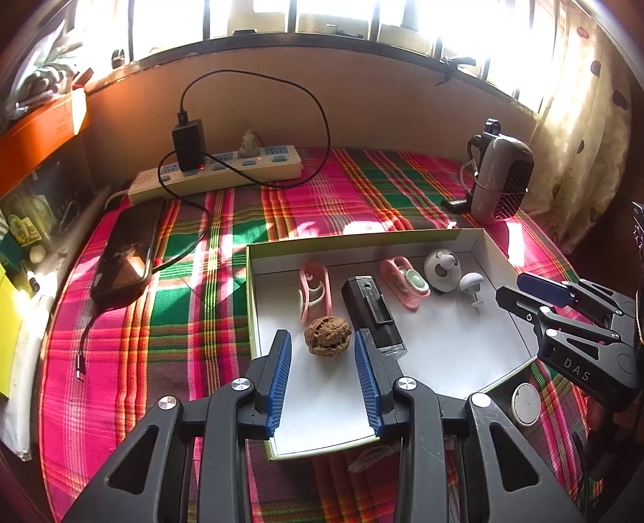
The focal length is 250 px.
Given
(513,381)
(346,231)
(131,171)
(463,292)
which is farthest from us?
(131,171)

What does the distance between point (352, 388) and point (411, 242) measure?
13.8 centimetres

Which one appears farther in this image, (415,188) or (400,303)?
(415,188)

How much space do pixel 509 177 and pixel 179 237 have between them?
1.315 ft

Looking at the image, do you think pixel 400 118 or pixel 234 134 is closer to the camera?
pixel 234 134

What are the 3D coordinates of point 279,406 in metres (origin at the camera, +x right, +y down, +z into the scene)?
(-0.015, 0.048, 0.079)

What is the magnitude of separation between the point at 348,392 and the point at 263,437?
9.4 centimetres

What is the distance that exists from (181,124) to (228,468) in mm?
362

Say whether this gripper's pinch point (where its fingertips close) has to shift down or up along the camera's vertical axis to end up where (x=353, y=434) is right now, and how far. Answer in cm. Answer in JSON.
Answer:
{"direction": "down", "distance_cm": 6.5}

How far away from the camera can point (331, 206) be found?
285 millimetres

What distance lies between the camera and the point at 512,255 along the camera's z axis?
0.866ft

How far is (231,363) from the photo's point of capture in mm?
155

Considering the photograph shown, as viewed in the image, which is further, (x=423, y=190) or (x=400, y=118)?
(x=400, y=118)

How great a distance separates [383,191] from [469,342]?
23.2 cm

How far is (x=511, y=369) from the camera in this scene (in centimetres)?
15.9

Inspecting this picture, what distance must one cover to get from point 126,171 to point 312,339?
463mm

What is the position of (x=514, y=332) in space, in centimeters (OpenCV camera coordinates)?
(18.8, 5.8, 18.3)

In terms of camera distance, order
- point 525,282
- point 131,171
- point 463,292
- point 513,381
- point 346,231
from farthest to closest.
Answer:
point 131,171, point 346,231, point 463,292, point 525,282, point 513,381

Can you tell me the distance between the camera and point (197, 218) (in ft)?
0.85

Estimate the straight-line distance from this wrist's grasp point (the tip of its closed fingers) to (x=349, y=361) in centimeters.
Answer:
4.6

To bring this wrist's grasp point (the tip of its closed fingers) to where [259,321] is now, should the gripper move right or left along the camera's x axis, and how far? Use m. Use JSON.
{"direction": "left", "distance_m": 0.046}

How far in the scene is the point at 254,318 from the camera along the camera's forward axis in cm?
15.8

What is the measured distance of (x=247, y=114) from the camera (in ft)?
1.11

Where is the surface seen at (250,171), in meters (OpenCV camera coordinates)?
(-0.094, -0.134, 0.298)

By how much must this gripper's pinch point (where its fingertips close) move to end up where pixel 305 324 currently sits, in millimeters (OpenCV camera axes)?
(-12, 2, 44)

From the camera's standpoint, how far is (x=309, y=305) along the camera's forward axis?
176 mm

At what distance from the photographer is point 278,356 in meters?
0.10
